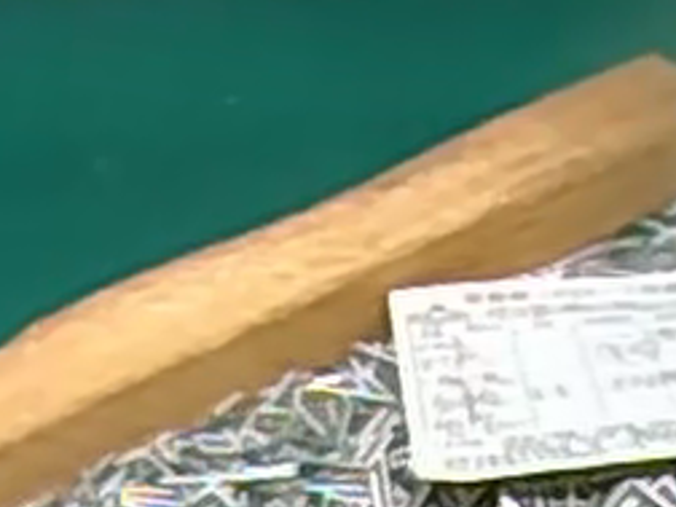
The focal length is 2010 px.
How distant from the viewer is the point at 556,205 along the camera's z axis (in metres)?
0.54

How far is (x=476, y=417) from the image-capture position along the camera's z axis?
47.5 centimetres

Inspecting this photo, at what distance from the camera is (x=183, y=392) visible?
50.6 centimetres

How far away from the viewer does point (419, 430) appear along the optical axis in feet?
1.54

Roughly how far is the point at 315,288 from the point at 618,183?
94 millimetres

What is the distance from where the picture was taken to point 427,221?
1.763 ft

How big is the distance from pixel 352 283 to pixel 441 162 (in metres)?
0.05

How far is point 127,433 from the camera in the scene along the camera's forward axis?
50.1 centimetres

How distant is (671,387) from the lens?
1.575 ft

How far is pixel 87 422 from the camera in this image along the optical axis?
494 mm

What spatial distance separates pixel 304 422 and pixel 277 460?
0.055 feet

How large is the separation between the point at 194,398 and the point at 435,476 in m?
0.08

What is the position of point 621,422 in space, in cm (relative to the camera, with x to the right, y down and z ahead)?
(6.5, 3.9, 46.3)

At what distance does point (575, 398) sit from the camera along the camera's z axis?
48.0cm

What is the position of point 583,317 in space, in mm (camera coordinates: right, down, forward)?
(63, 16, 514)

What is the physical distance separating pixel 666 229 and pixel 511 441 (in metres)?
0.13

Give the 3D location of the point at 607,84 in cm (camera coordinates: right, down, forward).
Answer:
(7.7, -4.9, 57.6)
